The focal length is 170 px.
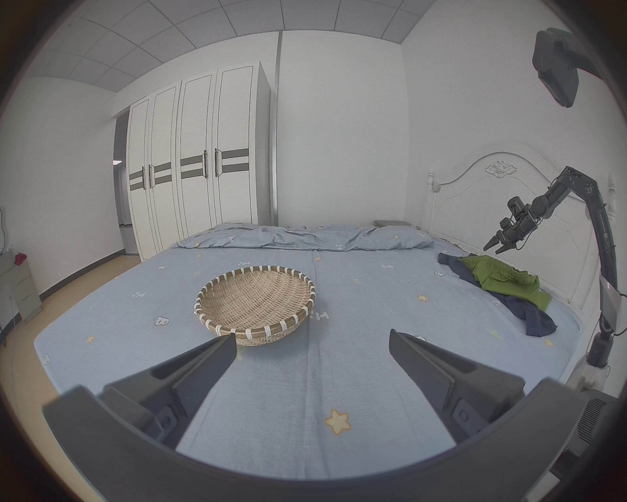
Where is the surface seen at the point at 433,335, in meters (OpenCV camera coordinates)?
(0.278, 0.194, 0.315)

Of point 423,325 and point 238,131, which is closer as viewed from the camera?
point 423,325

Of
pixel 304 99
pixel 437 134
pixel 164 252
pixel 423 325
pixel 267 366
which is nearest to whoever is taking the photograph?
pixel 267 366

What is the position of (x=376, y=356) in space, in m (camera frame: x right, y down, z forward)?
(0.123, 0.203, 0.286)

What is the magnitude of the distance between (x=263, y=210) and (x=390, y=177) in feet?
4.802

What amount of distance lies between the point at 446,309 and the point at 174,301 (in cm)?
80.5

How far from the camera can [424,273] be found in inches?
24.58

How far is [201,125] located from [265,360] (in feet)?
5.765

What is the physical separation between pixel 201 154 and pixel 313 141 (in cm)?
112.7

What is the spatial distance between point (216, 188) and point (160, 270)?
92.9 centimetres

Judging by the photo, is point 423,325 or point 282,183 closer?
point 423,325

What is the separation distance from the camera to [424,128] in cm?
126.6

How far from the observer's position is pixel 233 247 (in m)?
0.903

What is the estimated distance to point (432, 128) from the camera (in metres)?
1.147

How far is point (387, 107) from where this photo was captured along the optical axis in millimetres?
1498

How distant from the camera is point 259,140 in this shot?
4.209ft

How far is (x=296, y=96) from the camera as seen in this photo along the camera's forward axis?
1.461 metres

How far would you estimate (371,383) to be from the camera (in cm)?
23.1

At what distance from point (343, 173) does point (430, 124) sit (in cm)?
103.4

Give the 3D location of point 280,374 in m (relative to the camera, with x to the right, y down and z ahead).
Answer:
(-0.057, 0.210, 0.249)

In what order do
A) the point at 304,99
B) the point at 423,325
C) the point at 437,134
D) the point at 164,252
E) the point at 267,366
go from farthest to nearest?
the point at 304,99 > the point at 437,134 > the point at 164,252 > the point at 423,325 > the point at 267,366

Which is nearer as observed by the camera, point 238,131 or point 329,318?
point 329,318

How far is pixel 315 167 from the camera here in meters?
1.737
